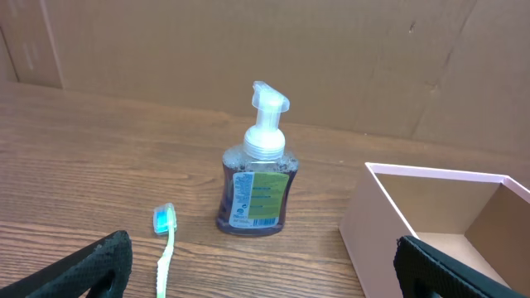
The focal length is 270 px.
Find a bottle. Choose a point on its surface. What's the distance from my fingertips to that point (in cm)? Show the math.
Where the fingertips would meet: at (263, 244), depth ≈ 9.5 cm
Bottle: at (260, 166), depth ≈ 26.5 cm
Forward = object depth - fingertip depth = 26.5 - 9.5 = 17.0 cm
Right of the fingertips ≈ -0.5 cm
Down from the fingertips ≈ -1.7 cm
Total distance = sqrt(forward^2 + right^2 + down^2) = sqrt(17.0^2 + (-0.5)^2 + (-1.7)^2) = 17.1 cm
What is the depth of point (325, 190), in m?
0.417
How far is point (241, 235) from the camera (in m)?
0.315
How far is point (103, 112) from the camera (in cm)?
52.8
